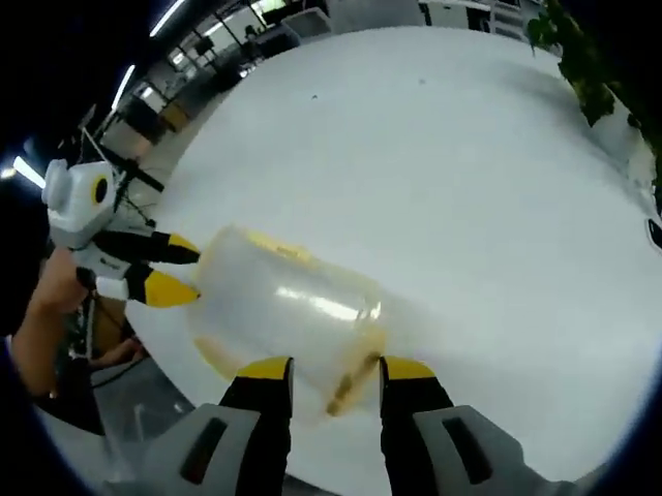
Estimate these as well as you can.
Range to the spot at (347, 223), in m? Leave out the unit. 0.228
Depth estimate for the spot at (213, 94), please. I need it in m. Leave out the unit. 2.993
Of the container seen at (284, 305) and the spot at (345, 413), which is a longer way from the camera? container seen at (284, 305)
